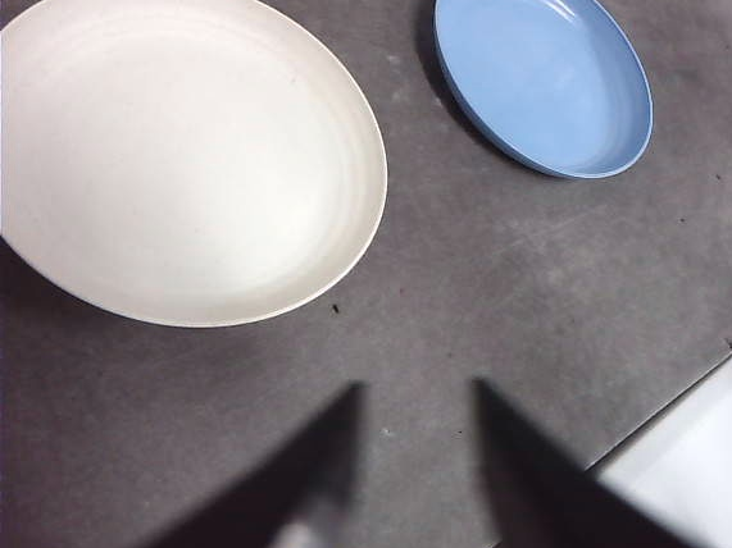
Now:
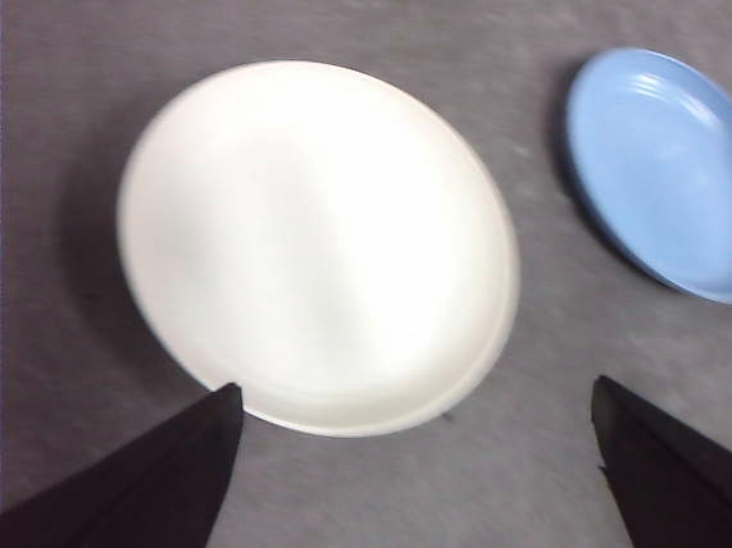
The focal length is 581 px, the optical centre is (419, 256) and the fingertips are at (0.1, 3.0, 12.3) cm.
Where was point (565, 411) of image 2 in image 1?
[450, 291]
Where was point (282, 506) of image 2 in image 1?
[173, 404]
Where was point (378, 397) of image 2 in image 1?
[261, 293]
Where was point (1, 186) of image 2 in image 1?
out of view
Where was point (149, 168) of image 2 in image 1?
out of view
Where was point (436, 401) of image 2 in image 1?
[317, 291]
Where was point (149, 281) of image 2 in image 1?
out of view
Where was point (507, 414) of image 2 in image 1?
[394, 300]
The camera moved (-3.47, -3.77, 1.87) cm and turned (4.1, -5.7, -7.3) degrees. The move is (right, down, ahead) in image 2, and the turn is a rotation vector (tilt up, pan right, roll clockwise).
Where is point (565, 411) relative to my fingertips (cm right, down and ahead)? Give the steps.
Same point in image 1: (450, 291)
Lens distortion: small
Without the rotation = (450, 291) rotated by (-4.1, 5.7, 7.3) degrees = (501, 341)
Disparity in y = 341 − 411 = -70 px
Pixels from centre = 341 − 256 = 85 px
Depth = (focal length × move down − pixels from centre × move ahead) / disparity = (581 × (-3.77) − 85 × 1.87) / (-70) = (-2190.37 − 158.95) / (-70) = -2349.32 / (-70) = 33.6 cm
Right of the camera = (x − centre x) × depth / focal length = (565 − 419) × 33.6 / 581 = 8.4 cm
Down from the camera = (y − centre y) × depth / focal length = (411 − 256) × 33.6 / 581 = 9.0 cm
Offset = (right, down, depth) − fingertips = (8.4, 9.0, 33.6) − (0.1, 3.0, 12.3) = (8.3, 6.0, 21.3) cm
Would closing now pinch that exact spot? no
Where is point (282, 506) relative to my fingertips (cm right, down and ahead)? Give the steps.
Same point in image 1: (173, 404)
Lens distortion: small
Without the rotation = (173, 404) rotated by (-4.1, 5.7, 7.3) degrees = (216, 414)
Disparity in y = 414 − 506 = -92 px
Pixels from centre = 414 − 256 = 158 px
Depth = (focal length × move down − pixels from centre × move ahead) / disparity = (581 × (-3.77) − 158 × 1.87) / (-92) = (-2190.37 − 295.46) / (-92) = -2485.83 / (-92) = 27.0 cm
Right of the camera = (x − centre x) × depth / focal length = (282 − 419) × 27.0 / 581 = -6.4 cm
Down from the camera = (y − centre y) × depth / focal length = (506 − 256) × 27.0 / 581 = 11.6 cm
Offset = (right, down, depth) − fingertips = (-6.4, 11.6, 27.0) − (0.1, 3.0, 12.3) = (-6.5, 8.6, 14.7) cm
Would closing now pinch that exact spot? no
